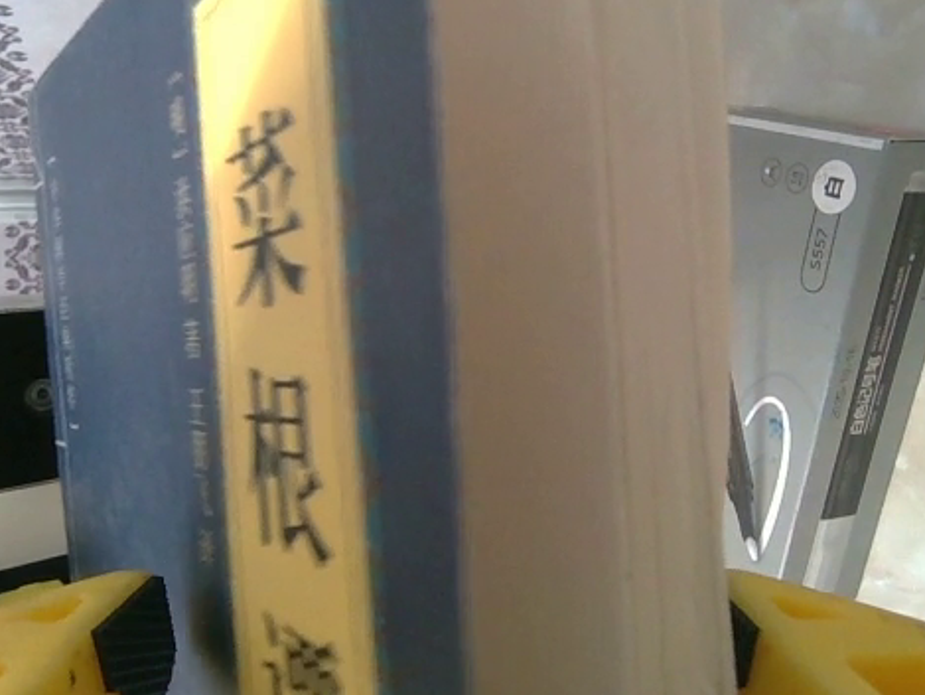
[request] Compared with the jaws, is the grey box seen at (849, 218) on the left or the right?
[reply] right
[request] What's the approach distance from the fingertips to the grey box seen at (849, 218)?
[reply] 12.2 centimetres
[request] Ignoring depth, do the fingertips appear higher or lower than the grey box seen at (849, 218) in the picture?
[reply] lower
